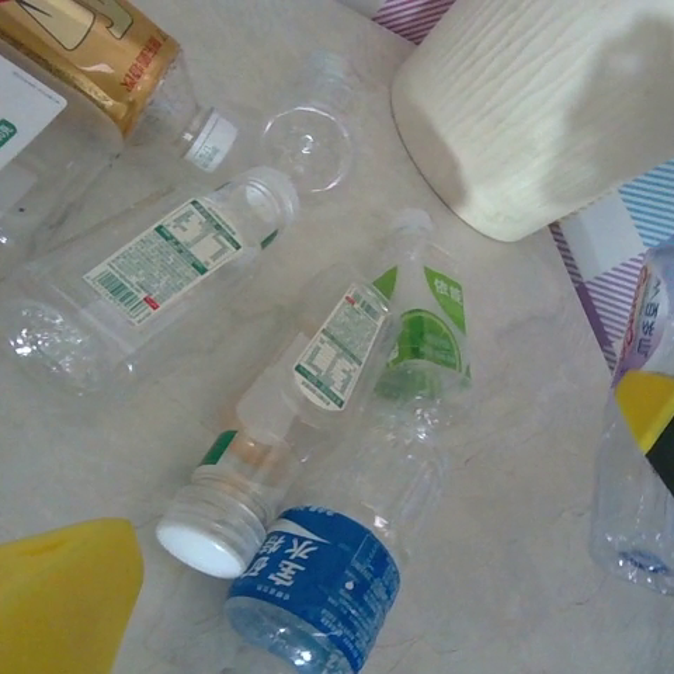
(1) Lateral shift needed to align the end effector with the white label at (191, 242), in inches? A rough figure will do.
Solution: Estimate: 4 inches to the left.
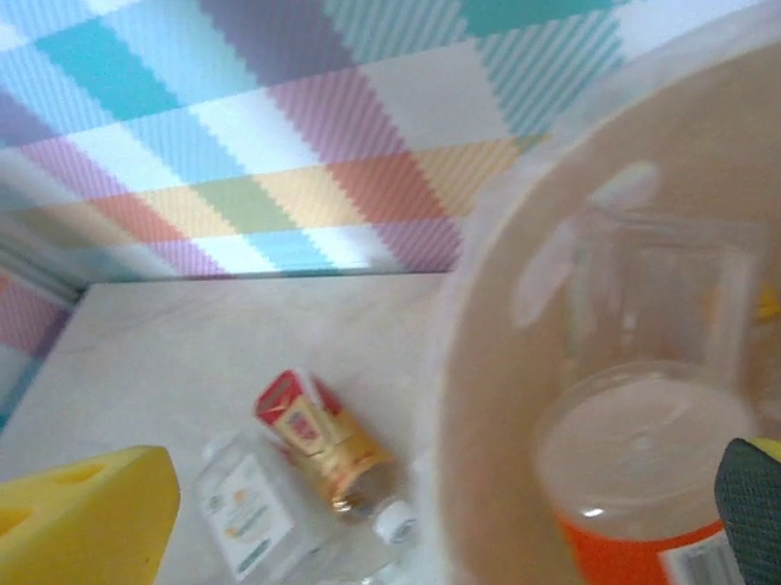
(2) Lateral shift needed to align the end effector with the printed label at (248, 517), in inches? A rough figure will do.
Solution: Estimate: 6 inches to the left.
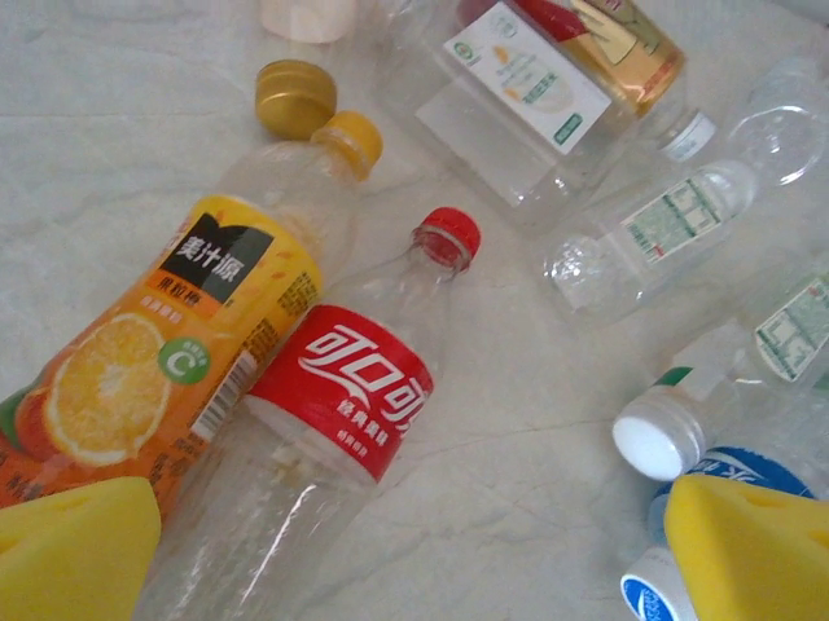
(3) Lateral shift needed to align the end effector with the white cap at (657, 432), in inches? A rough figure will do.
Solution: Estimate: 5 inches to the right.
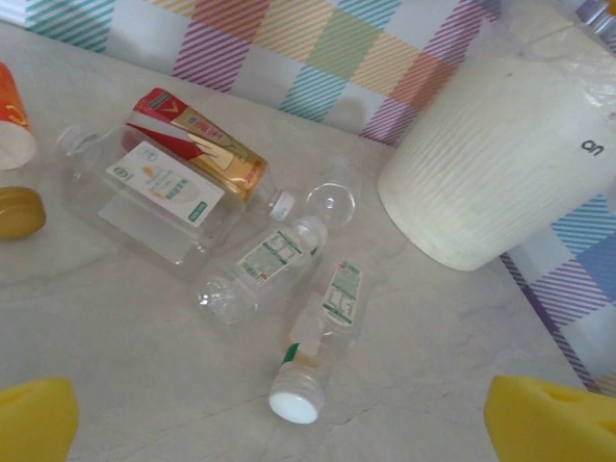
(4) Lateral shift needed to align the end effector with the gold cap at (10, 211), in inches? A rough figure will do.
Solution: Estimate: 7 inches to the left.
